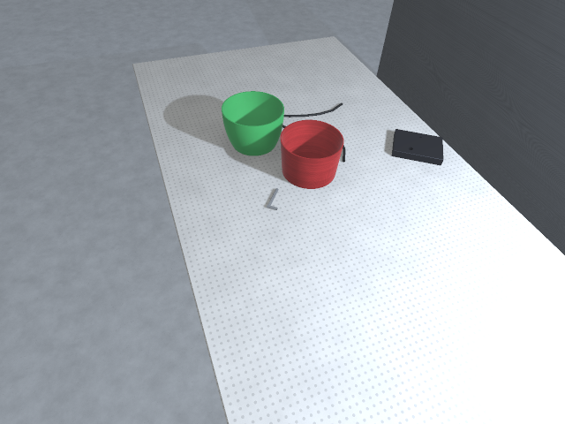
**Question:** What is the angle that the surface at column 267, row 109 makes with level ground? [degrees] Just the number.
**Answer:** 82

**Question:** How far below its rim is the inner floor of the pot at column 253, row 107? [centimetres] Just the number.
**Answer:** 7.4

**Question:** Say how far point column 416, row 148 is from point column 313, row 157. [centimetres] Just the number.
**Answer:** 21.0

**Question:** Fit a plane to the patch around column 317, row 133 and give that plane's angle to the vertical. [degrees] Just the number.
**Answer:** 4

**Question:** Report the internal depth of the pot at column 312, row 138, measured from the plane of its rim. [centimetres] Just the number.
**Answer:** 7.2

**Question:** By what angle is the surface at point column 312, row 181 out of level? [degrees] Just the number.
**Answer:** 86

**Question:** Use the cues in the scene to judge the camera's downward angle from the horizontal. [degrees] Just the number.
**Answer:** 49

